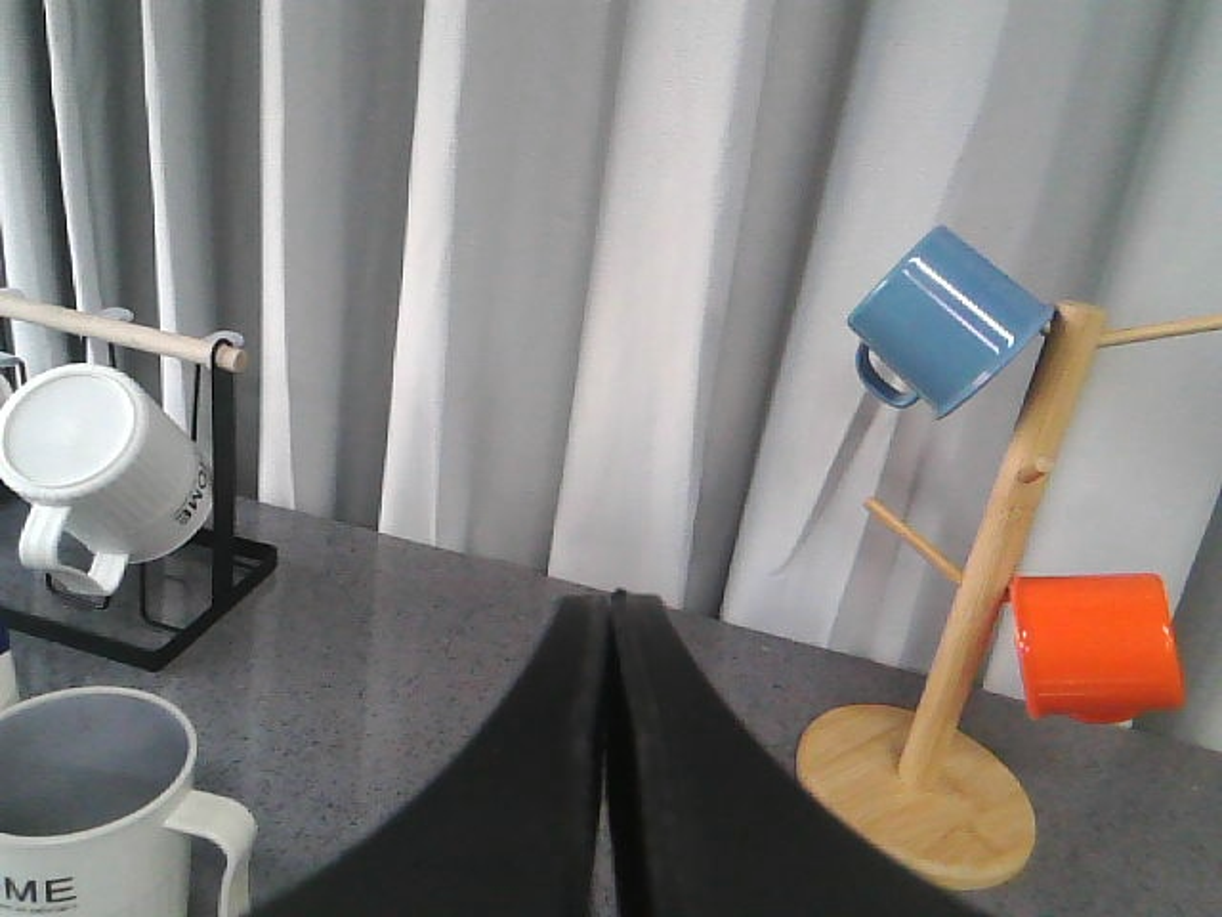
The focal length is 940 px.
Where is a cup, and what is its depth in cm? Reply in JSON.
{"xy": [944, 319], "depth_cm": 42.8}
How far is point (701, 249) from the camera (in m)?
0.585
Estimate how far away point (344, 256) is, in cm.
68.1
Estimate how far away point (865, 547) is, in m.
0.630
